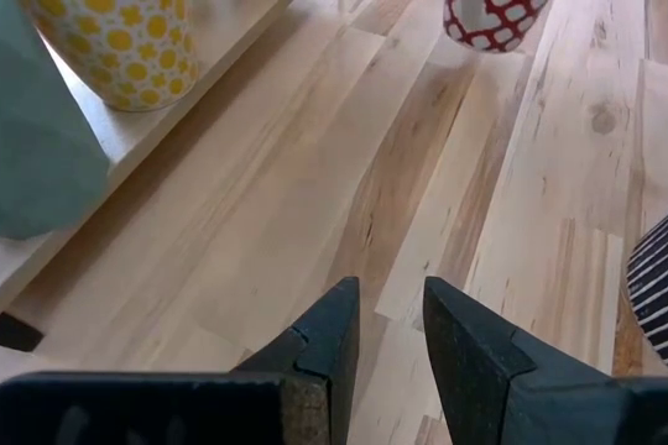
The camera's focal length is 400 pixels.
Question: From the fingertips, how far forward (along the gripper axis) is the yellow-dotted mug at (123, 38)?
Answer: 12.2cm

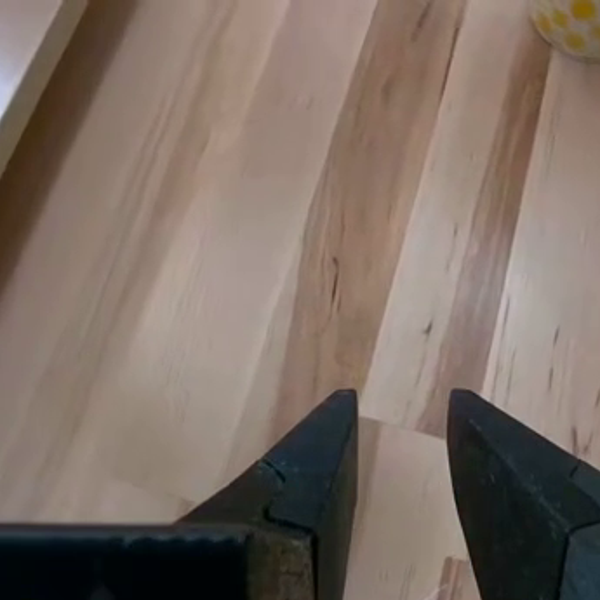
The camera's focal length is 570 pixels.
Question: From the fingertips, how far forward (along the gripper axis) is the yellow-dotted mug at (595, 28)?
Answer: 16.4cm

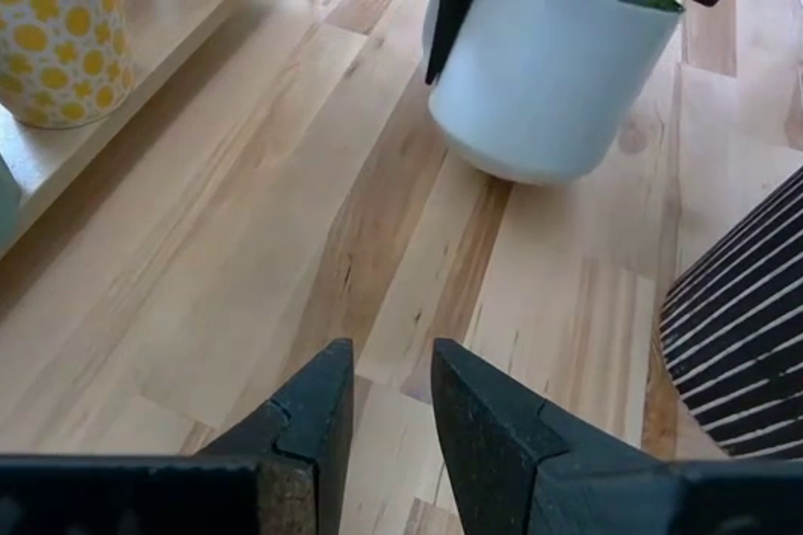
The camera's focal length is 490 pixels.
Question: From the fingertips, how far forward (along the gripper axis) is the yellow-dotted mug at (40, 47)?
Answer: 12.1cm

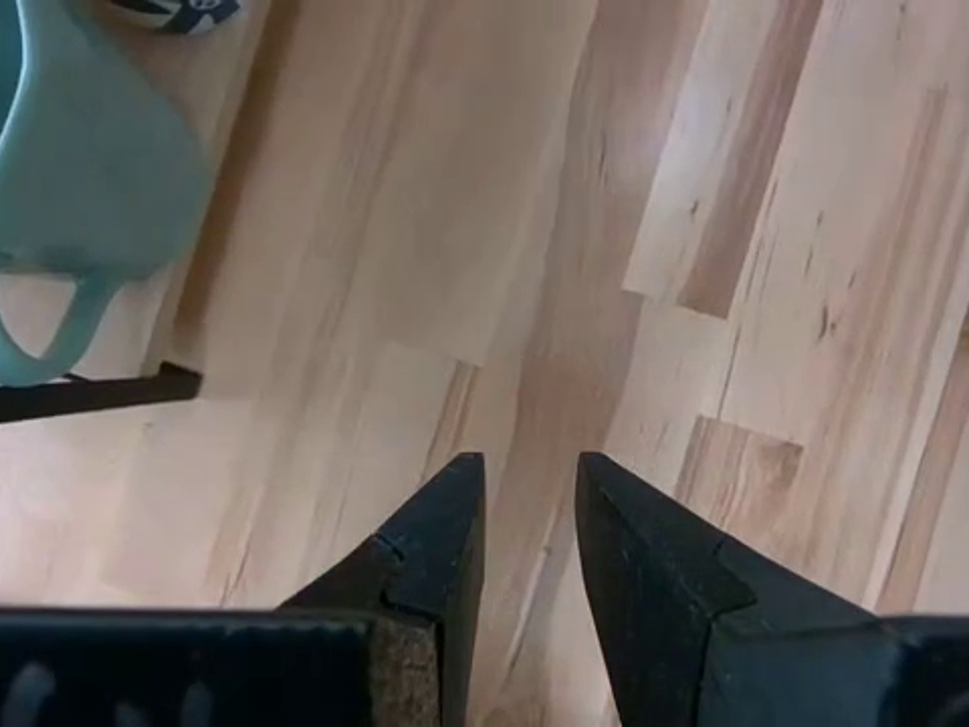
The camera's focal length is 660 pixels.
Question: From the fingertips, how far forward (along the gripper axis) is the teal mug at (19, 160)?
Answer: 5.5cm

